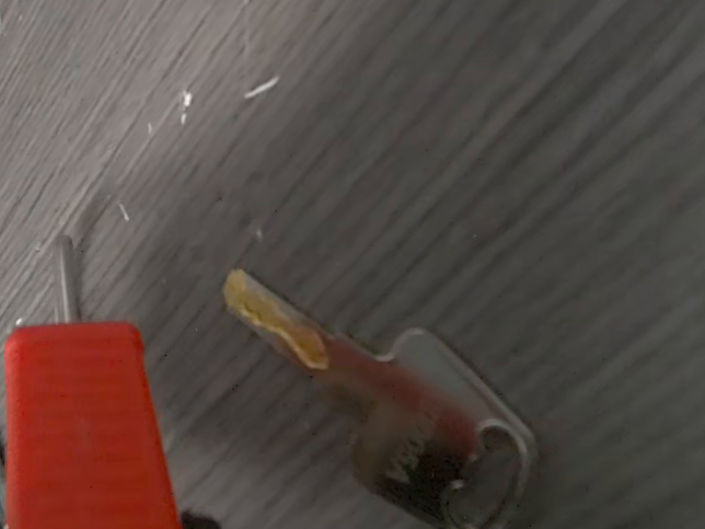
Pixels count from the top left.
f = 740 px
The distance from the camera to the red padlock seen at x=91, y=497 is 81 mm.
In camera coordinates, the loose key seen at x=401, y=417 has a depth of 120 mm.
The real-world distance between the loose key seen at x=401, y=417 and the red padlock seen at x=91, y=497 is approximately 52 mm.
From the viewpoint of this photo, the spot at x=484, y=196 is 115 mm away.
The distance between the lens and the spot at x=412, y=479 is 120 mm.
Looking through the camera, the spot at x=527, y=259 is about 113 mm away.
